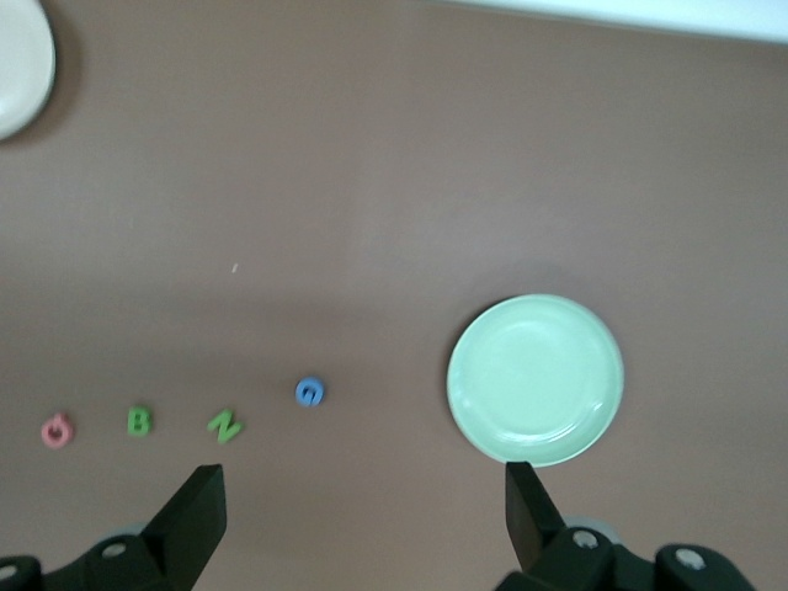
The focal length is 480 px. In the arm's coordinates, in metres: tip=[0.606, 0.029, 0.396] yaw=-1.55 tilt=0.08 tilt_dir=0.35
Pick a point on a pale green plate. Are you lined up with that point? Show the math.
Pale green plate: at (534, 378)
Spot straight below the gripper: (393, 333)
Gap right in the picture ≈ 0.166 m
Gap up in the picture ≈ -0.055 m
Picture right, in the arm's axes = (cos(yaw), sin(yaw)) = (cos(-1.55), sin(-1.55)) = (0.021, -1.000)
Picture up, in the arm's axes = (-sin(yaw), cos(yaw)) = (1.000, 0.021)
Move = gap right × picture right + gap up × picture up = 0.166 × (0.021, -1.000) + (-0.055) × (1.000, 0.021) = (-0.052, -0.167) m
Target = tip + move = (0.606, 0.029) + (-0.052, -0.167) = (0.554, -0.138) m
Distance to move = √((-0.052)² + (-0.167)²) = 0.175 m
Lined up (within 0.02 m)? 0.175 ≥ 0.02, so no
